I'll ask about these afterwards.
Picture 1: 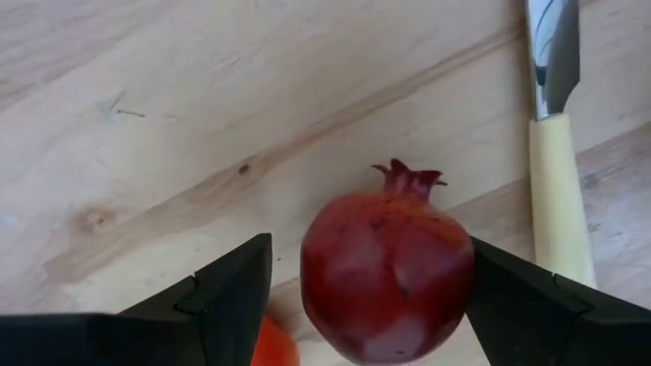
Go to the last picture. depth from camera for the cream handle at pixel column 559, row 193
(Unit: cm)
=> ~10.2 cm
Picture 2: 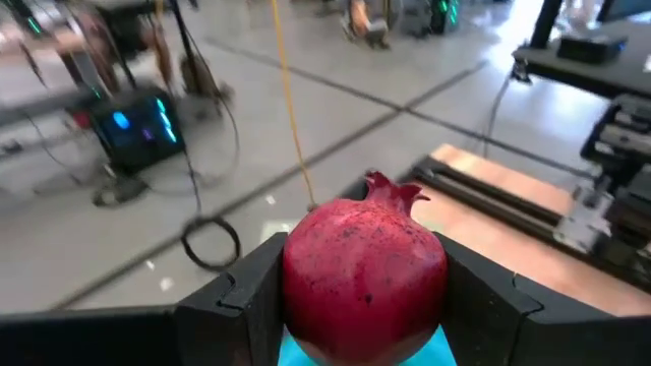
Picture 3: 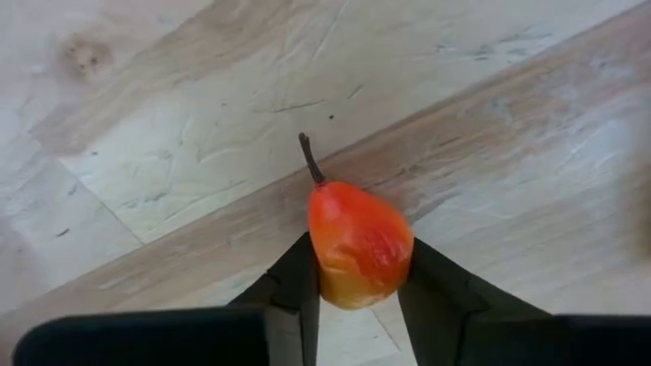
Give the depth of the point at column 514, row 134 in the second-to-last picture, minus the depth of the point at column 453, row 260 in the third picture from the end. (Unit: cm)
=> 250.6 cm
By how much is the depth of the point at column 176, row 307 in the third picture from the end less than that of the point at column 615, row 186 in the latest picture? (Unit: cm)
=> 3.6 cm
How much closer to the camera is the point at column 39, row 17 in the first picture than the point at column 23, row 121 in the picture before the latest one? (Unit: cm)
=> 188.3 cm
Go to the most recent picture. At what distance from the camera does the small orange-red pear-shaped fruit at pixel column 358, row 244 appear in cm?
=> ~8.3 cm
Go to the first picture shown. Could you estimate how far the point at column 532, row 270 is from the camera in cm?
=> ~7.5 cm
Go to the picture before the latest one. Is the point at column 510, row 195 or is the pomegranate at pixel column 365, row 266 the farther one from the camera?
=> the point at column 510, row 195
